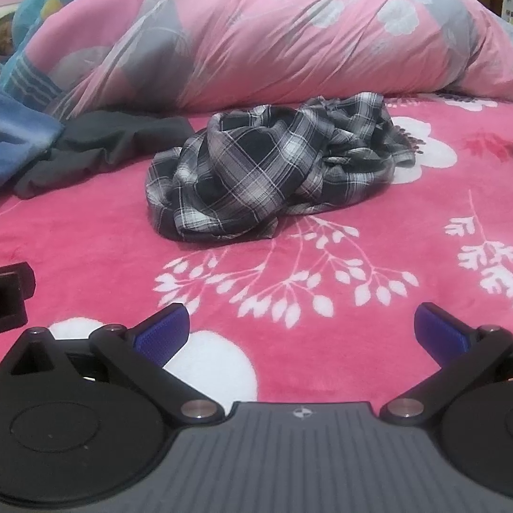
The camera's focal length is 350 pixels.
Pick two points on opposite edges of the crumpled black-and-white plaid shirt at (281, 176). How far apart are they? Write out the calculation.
True span ≈ 11.6 cm
Opposite edges: (270, 105), (288, 216)
Span in pixels = √((288 - 270)² + (216 - 105)²) = 112 px
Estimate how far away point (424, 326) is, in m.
0.123
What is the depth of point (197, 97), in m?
0.601
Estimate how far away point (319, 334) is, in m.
0.233
